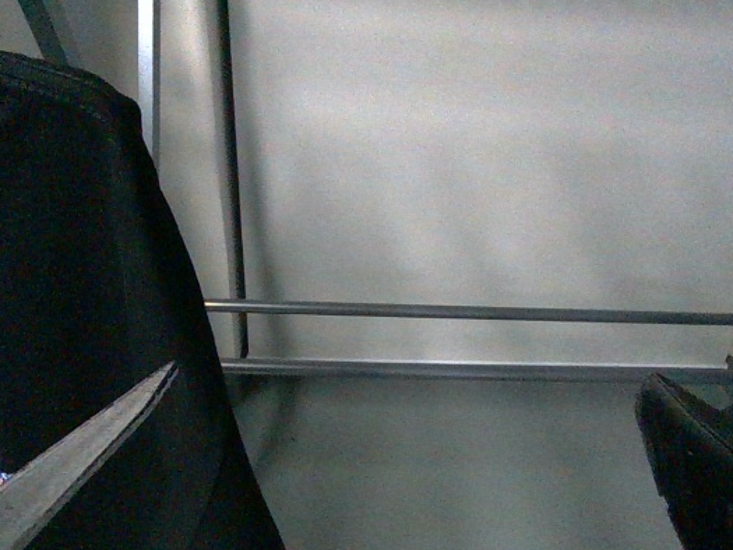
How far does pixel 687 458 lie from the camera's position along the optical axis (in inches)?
3.34

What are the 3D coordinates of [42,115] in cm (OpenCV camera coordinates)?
(-10.3, -5.1, 17.4)

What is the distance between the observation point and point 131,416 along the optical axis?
79mm

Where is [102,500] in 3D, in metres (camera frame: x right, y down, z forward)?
(-0.034, 0.029, 0.071)

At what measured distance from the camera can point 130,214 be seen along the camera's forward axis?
0.190 metres

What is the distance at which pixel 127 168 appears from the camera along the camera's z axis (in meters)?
0.183

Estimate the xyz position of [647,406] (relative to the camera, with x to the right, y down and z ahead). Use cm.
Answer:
(4.9, 2.3, 9.8)

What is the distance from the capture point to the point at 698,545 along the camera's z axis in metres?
0.083

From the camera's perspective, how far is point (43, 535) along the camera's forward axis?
6.0 cm

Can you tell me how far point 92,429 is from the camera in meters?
0.075

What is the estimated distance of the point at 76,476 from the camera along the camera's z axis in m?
0.068

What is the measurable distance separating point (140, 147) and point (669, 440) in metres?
0.172

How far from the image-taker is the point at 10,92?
6.73 inches
